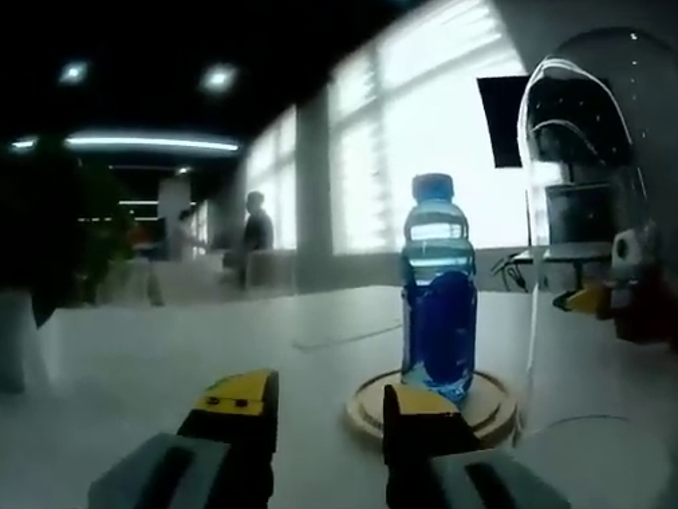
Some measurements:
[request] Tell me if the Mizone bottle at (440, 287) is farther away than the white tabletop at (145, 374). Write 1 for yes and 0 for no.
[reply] 0
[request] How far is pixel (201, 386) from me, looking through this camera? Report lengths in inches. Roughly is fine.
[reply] around 12in
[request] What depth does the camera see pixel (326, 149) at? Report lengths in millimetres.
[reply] around 2591mm
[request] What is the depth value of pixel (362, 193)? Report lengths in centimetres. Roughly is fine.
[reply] around 224cm
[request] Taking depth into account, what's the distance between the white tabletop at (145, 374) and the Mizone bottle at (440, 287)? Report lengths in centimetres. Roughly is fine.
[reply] around 40cm
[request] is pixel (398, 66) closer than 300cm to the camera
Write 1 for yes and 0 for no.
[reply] 1
